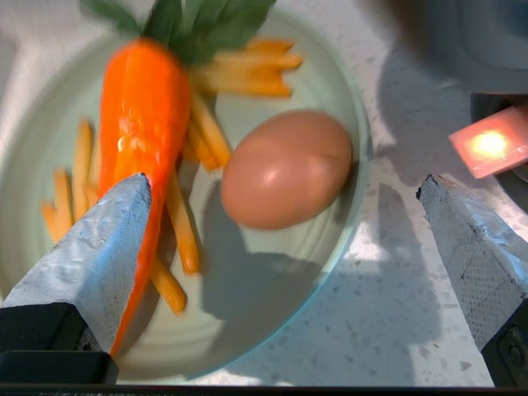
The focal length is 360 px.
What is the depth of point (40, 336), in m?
0.067
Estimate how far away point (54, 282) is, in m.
0.078
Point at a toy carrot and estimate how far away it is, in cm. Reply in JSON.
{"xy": [146, 95], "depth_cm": 16.5}
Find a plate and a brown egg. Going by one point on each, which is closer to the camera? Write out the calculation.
Plate: at (268, 267), depth ≈ 16.6 cm
Brown egg: at (285, 174), depth ≈ 14.2 cm
Depths: 14.2 < 16.6
Answer: brown egg
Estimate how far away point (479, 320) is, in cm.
9.0
